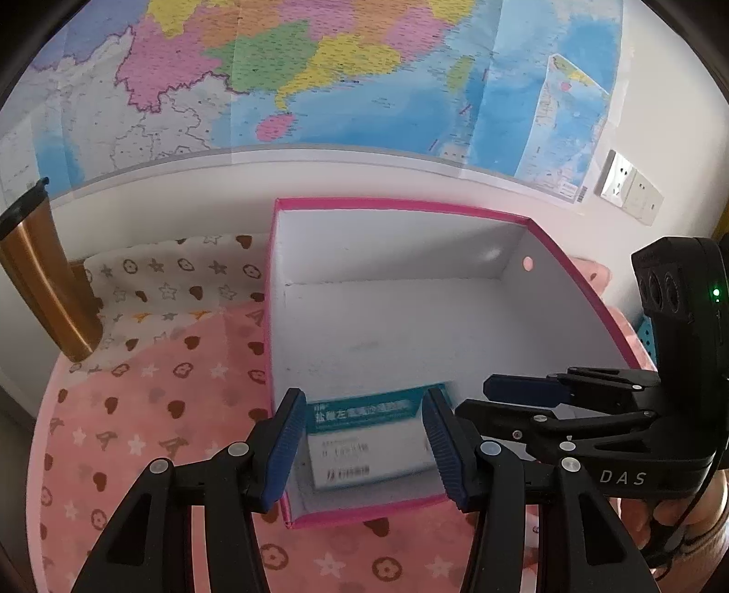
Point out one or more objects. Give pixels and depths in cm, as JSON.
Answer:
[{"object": "cloth", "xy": [156, 435], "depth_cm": 16.7}]

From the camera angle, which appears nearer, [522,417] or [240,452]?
[240,452]

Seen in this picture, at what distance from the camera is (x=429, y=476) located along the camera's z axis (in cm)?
17.2

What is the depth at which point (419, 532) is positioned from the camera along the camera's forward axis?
0.485ft

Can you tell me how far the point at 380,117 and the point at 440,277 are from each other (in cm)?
20.1

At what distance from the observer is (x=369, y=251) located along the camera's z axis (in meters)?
0.292

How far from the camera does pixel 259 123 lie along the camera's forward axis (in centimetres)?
21.8

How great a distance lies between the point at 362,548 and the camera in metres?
0.136

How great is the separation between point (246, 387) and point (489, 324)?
26.4 cm

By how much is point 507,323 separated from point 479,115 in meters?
0.240

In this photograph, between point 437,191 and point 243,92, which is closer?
point 243,92

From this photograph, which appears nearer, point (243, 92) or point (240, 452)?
point (240, 452)

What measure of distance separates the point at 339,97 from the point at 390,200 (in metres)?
0.113

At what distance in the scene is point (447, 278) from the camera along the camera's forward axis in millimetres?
347

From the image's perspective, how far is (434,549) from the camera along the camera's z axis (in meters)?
0.138

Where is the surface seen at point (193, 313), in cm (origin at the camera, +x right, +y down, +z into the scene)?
(-18.9, 1.6, 27.1)

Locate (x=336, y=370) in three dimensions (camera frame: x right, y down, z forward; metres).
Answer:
(-0.025, 0.064, 0.238)

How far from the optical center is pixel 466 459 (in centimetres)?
6.7
